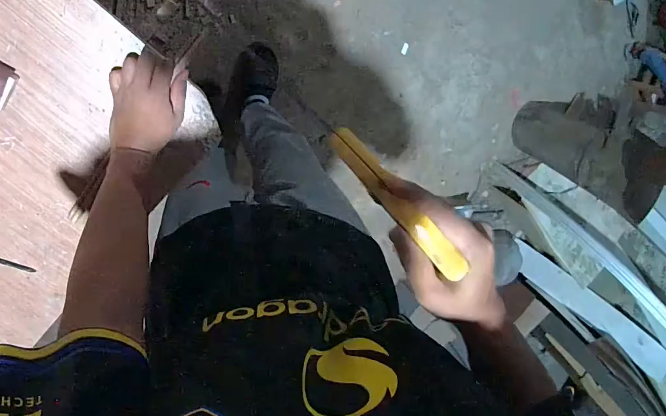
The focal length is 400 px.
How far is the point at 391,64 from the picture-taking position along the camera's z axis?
54.92 inches

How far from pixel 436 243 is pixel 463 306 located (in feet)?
0.203

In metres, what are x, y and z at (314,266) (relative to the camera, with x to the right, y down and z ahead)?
(-0.020, 0.069, 0.465)

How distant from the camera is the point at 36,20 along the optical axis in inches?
14.05

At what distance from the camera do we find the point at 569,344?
5.763 ft

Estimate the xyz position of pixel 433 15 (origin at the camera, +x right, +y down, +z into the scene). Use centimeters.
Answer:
(41.1, -70.4, 134.6)

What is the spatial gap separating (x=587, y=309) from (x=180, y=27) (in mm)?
2226

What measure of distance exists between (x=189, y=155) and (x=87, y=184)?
0.523 feet

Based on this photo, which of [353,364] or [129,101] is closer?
[353,364]

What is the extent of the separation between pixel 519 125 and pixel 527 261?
71.9cm

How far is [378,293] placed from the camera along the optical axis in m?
0.412

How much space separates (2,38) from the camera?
13.58 inches

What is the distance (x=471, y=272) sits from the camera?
0.945ft

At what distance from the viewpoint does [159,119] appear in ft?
1.445

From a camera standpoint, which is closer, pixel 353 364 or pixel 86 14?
pixel 353 364

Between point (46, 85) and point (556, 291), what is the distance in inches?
86.59

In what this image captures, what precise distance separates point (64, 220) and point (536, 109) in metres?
1.986

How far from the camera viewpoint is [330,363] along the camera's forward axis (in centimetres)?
29.5

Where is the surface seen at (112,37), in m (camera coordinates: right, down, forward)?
(-0.270, -0.215, 0.408)

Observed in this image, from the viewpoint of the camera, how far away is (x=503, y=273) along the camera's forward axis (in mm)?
1879
